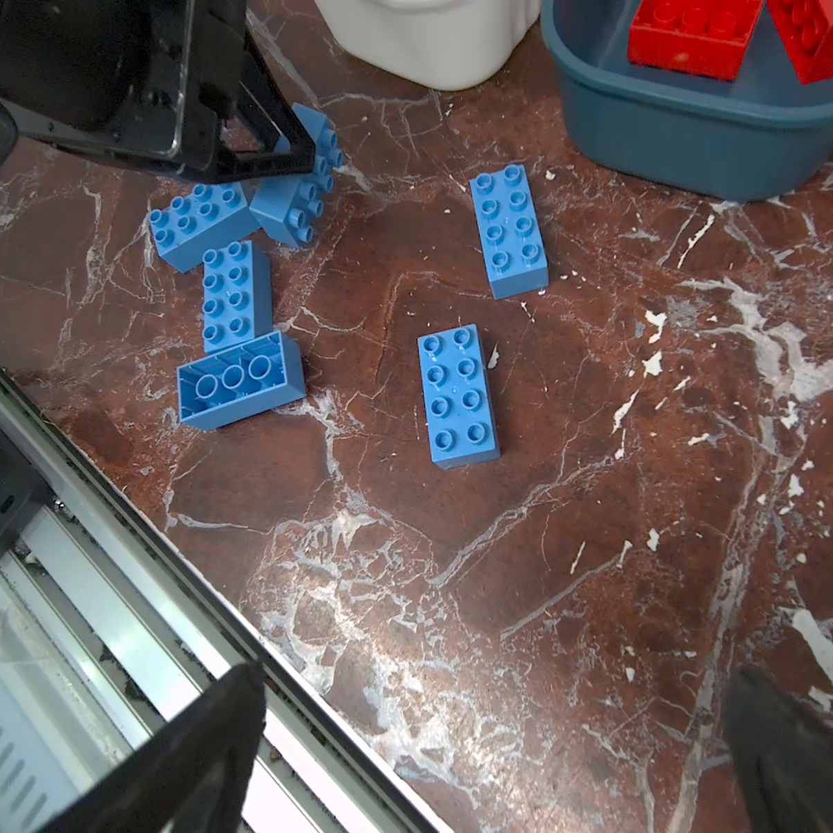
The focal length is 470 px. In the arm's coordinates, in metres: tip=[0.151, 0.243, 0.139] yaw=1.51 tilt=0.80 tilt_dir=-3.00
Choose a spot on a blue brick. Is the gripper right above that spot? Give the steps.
Blue brick: pixel (460, 423)
Spot straight below the gripper: (537, 626)
Offset right in the picture ≈ -0.033 m
Offset up in the picture ≈ 0.088 m
Picture right, in the arm's axes = (cos(yaw), sin(yaw)) = (cos(1.51), sin(1.51)) = (0.061, 0.998)
Picture up, in the arm's axes = (-sin(yaw), cos(yaw)) = (-0.998, 0.061)
Move = offset right × picture right + offset up × picture up = -0.033 × (0.061, 0.998) + 0.088 × (-0.998, 0.061) = (-0.090, -0.028) m
New position = tip + move = (0.151, 0.243) + (-0.090, -0.028) = (0.061, 0.215) m
Length of the move = √((-0.090)² + (-0.028)²) = 0.094 m
Lined up (within 0.02 m)? 0.094 ≥ 0.02, so no
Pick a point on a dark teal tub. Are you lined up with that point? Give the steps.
Dark teal tub: pixel (738, 140)
Spot straight below the gripper: (537, 626)
Offset right in the picture ≈ 0.101 m
Offset up in the picture ≈ 0.196 m
Picture right, in the arm's axes = (cos(yaw), sin(yaw)) = (cos(1.51), sin(1.51)) = (0.061, 0.998)
Picture up, in the arm's axes = (-sin(yaw), cos(yaw)) = (-0.998, 0.061)
Move = offset right × picture right + offset up × picture up = 0.101 × (0.061, 0.998) + 0.196 × (-0.998, 0.061) = (-0.189, 0.113) m
New position = tip + move = (0.151, 0.243) + (-0.189, 0.113) = (-0.038, 0.356) m
Length of the move = √((-0.189)² + 0.113²) = 0.220 m
Lined up (within 0.02 m)? 0.220 ≥ 0.02, so no
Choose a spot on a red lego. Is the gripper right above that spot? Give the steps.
Red lego: pixel (687, 36)
Spot straight below the gripper: (537, 626)
Offset right in the picture ≈ 0.095 m
Offset up in the picture ≈ 0.286 m
Picture right, in the arm's axes = (cos(yaw), sin(yaw)) = (cos(1.51), sin(1.51)) = (0.061, 0.998)
Picture up, in the arm's axes = (-sin(yaw), cos(yaw)) = (-0.998, 0.061)
Move = offset right × picture right + offset up × picture up = 0.095 × (0.061, 0.998) + 0.286 × (-0.998, 0.061) = (-0.280, 0.112) m
New position = tip + move = (0.151, 0.243) + (-0.280, 0.112) = (-0.129, 0.355) m
Length of the move = √((-0.280)² + 0.112²) = 0.302 m
Lined up (within 0.02 m)? 0.302 ≥ 0.02, so no
